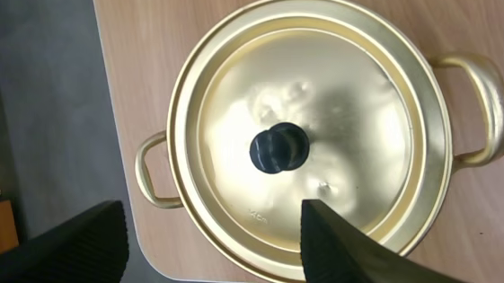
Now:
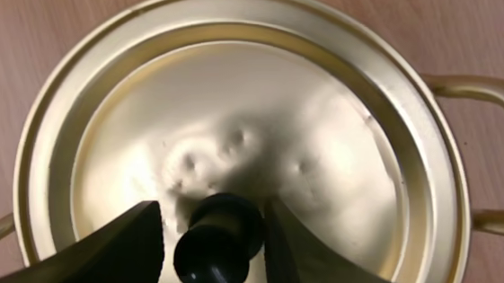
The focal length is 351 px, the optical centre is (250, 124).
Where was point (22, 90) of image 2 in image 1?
[173, 64]
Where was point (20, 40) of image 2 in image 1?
[176, 31]
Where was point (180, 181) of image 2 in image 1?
[262, 116]
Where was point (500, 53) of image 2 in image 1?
out of view
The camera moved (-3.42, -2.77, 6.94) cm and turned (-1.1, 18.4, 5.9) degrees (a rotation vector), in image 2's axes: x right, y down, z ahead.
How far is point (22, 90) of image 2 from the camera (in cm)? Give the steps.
In image 1: (173, 64)
Lens distortion: small
Corrected for the turn = (173, 64) rotated by (1.1, -18.4, -5.9) degrees = (33, 64)
Parallax in y = 64 − 90 = -26 px
Pixels from centre = 64 − 124 = -60 px
Depth = (focal length × move down − pixels from centre × move ahead) / parallax = (351 × (-2.77) − (-60) × 6.94) / (-26) = (-972.27 − (-416.4)) / (-26) = -555.87 / (-26) = 21.4 cm
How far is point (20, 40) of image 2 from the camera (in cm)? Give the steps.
In image 1: (176, 31)
Lens distortion: small
Corrected for the turn = (176, 31) rotated by (1.1, -18.4, -5.9) degrees = (33, 26)
Parallax in y = 26 − 40 = -14 px
Pixels from centre = 26 − 124 = -98 px
Depth = (focal length × move down − pixels from centre × move ahead) / parallax = (351 × (-2.77) − (-98) × 6.94) / (-14) = (-972.27 − (-680.12)) / (-14) = -292.15 / (-14) = 20.9 cm
